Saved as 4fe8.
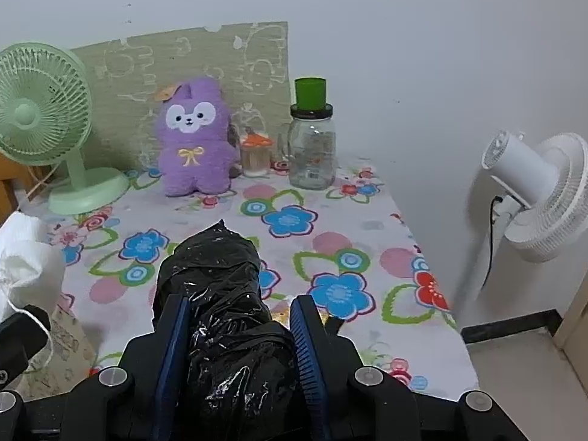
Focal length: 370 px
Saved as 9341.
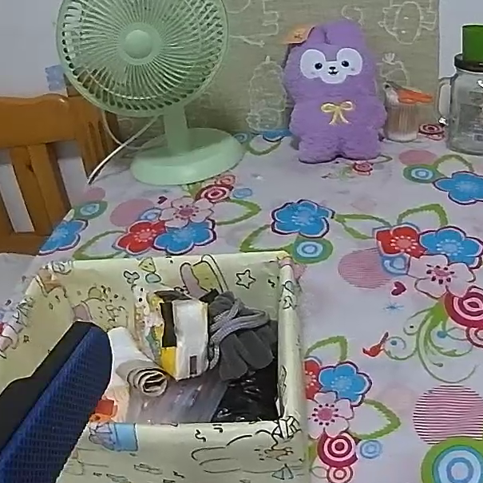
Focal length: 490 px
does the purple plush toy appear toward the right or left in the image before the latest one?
left
